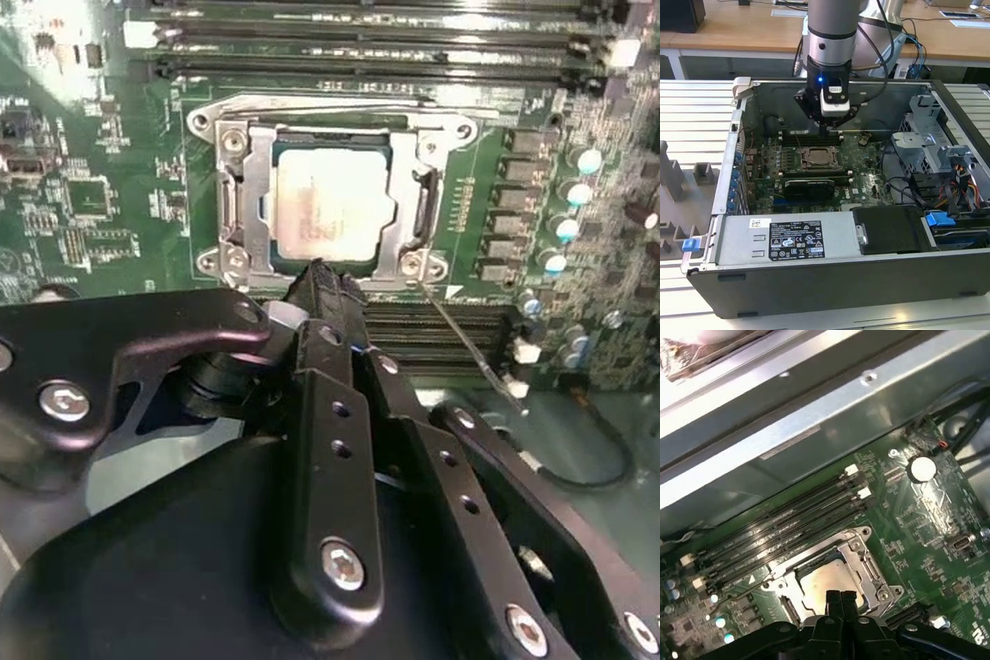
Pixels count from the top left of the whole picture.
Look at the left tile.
the motherboard at pixel [83, 205] z-depth (cm): 20.4
point [187, 159] depth from viewpoint (cm): 19.7
point [349, 187] depth (from camera) (cm): 19.9
farther target (point [371, 109], point [0, 538]): point [371, 109]
point [371, 109] distance from the motherboard at pixel [83, 205] (cm): 11.4
